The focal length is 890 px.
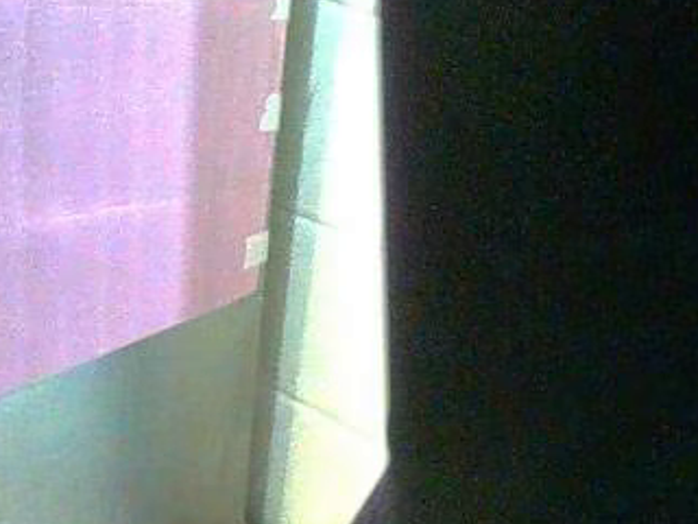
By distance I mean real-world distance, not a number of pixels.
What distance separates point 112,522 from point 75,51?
0.448m

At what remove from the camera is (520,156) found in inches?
2.37

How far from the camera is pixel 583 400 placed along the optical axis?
2.49 inches

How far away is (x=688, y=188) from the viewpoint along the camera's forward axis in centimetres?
5.7

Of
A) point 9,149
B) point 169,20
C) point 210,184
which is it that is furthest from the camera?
point 210,184

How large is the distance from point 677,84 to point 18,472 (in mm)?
755

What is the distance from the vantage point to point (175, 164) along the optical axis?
0.770m

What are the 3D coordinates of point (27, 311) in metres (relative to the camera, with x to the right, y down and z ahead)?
(-0.232, 0.037, 0.685)

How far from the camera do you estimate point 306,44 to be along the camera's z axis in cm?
96.1

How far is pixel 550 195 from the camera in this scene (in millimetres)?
60

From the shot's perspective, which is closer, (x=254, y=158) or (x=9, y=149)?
(x=9, y=149)

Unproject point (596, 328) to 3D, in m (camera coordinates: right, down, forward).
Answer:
(0.018, 0.005, 0.062)

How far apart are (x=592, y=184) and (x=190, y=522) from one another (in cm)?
99.0

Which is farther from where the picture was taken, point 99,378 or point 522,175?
point 99,378

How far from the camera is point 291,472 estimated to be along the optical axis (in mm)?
1152

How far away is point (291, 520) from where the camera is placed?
3.859 feet

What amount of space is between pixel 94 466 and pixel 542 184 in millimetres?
813

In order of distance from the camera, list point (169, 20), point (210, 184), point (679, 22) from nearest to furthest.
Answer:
point (679, 22) < point (169, 20) < point (210, 184)

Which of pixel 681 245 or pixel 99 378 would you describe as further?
pixel 99 378

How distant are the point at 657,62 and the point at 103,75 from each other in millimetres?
660

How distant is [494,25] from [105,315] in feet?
2.388

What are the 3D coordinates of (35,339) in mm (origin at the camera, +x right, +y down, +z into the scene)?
(-231, 59, 700)

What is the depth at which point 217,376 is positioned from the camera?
0.935 metres
